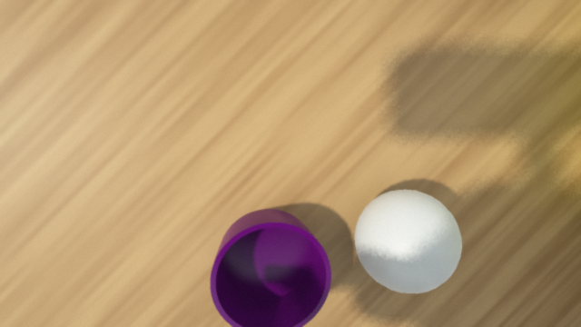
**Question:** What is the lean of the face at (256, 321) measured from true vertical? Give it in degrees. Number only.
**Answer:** 3

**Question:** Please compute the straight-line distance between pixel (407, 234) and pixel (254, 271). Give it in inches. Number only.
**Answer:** 2.3

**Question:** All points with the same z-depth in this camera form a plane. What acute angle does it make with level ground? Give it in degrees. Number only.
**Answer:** 11

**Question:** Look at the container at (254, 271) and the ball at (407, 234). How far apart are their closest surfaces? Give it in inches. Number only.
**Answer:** 0.4

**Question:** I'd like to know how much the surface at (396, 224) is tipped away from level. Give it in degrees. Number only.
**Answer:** 50

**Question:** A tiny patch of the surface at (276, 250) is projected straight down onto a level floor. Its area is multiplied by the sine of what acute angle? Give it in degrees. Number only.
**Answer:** 90

